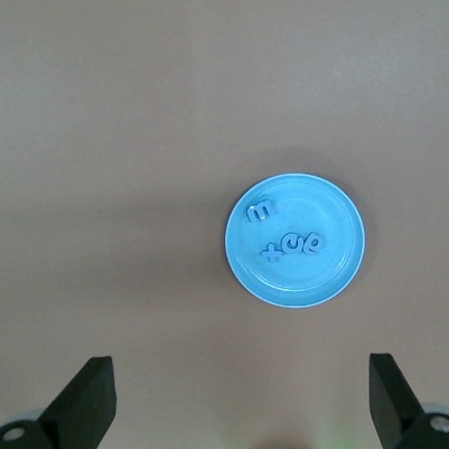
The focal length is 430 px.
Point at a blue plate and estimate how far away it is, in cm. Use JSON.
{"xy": [296, 230], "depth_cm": 63.2}
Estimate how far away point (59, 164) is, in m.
0.631
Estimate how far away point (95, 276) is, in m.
0.661
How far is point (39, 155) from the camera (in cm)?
63.0
